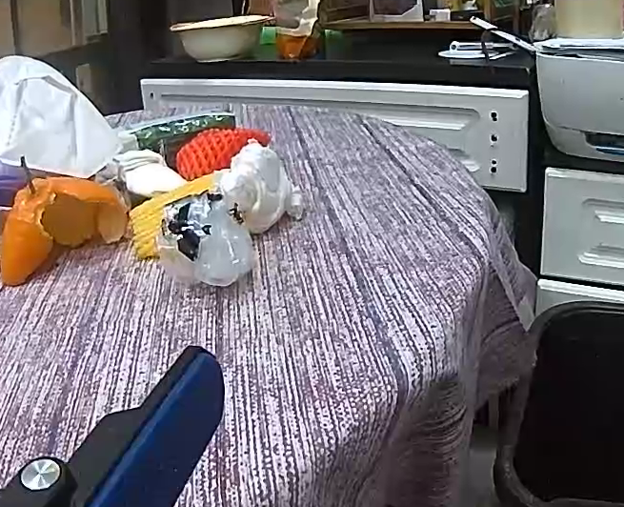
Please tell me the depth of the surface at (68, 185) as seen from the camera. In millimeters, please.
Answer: About 392 mm from the camera.
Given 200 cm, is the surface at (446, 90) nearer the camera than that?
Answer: Yes
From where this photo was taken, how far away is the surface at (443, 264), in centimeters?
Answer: The camera is 35 cm from the surface at (443, 264).
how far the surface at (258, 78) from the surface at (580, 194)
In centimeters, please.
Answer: About 57 cm apart.
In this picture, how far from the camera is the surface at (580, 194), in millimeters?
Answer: Roughly 756 mm from the viewpoint.
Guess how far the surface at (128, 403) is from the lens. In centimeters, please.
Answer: I'd estimate 27 cm.
